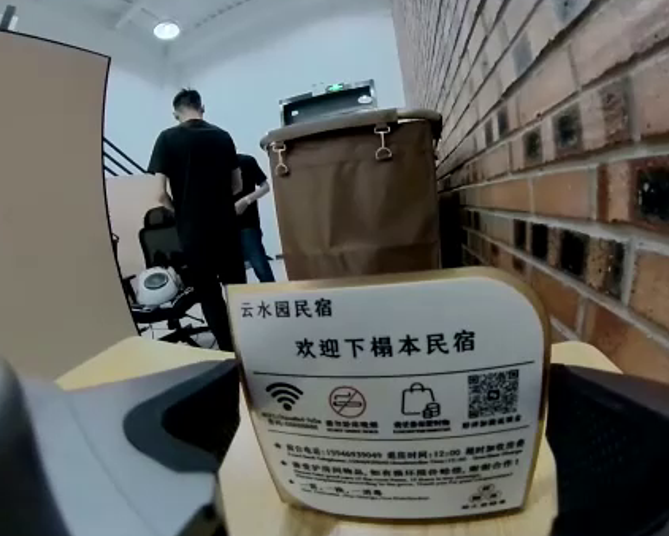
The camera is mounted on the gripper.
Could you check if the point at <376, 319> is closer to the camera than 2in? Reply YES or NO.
NO
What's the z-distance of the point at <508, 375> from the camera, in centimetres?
5.9cm
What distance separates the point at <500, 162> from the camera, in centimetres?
31.1cm
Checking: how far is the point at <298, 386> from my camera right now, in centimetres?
8.3cm
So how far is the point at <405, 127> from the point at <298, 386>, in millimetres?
474mm
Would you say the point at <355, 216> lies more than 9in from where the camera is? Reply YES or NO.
YES
